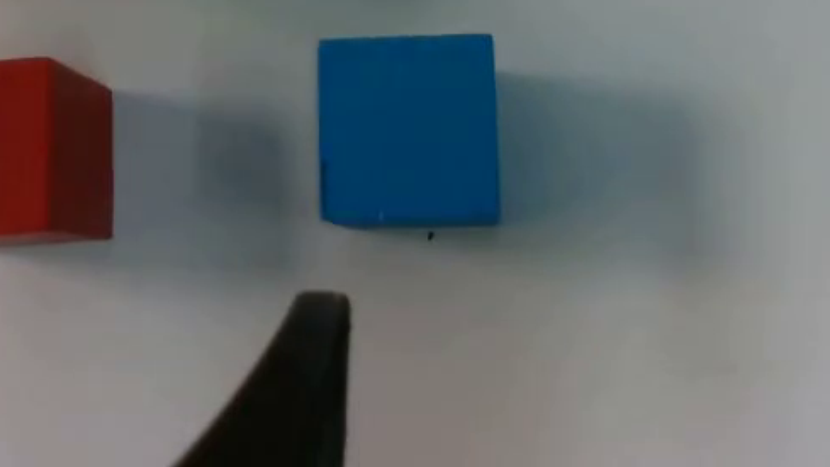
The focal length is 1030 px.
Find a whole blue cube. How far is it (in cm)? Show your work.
Pixel: (408, 104)
Edges: (406, 38), (411, 225)
Apparent span = sqrt((411 - 406)^2 + (225 - 38)^2) = 187 px
Physical span ≈ 5.2 cm
Depth = focal length * physical span / apparent span = 1030 * 5.2 / 187 = 28.6 cm
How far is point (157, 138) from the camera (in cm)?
34.1
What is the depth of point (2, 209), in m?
0.29
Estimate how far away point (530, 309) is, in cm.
31.9
